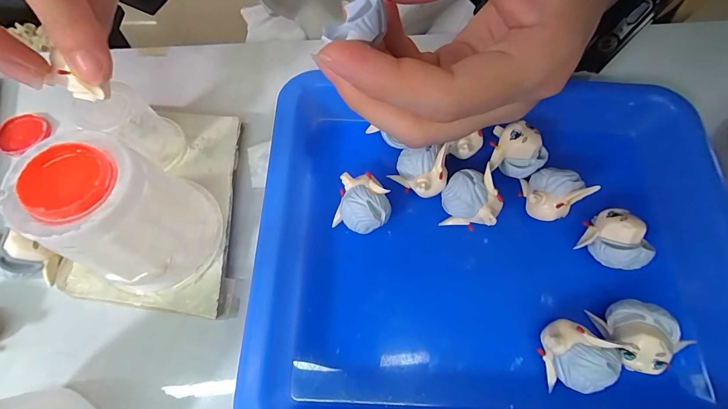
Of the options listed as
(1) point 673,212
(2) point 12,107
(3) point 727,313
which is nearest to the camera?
(3) point 727,313

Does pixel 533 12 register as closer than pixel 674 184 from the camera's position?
Yes

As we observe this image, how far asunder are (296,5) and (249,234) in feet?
0.758

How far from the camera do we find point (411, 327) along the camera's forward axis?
161mm

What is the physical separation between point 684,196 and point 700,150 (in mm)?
26

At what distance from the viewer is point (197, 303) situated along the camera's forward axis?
153 millimetres

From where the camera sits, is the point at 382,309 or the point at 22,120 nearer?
the point at 382,309

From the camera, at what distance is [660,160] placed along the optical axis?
0.613ft

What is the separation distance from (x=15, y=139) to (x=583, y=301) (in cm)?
31.3

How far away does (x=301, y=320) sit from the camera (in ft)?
0.518

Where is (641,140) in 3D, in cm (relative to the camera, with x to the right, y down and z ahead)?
(15.7, -3.7, 19.4)

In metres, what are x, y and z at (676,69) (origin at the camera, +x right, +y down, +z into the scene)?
(0.418, -0.181, 0.458)

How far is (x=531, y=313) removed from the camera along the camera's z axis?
163 mm

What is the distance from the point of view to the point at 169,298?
6.03 inches

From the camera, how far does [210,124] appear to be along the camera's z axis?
0.188 metres

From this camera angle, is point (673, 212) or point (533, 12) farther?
point (673, 212)

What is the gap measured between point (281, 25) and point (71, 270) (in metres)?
0.301

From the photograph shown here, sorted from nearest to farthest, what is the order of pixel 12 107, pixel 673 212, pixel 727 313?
pixel 727 313 → pixel 673 212 → pixel 12 107

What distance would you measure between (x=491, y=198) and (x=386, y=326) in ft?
0.257

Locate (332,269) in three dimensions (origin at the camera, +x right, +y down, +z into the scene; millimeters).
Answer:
(-16, 32, 169)

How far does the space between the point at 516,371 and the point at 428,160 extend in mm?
104

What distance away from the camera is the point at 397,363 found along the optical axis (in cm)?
15.5

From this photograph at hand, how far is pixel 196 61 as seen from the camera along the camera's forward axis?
21.5 centimetres
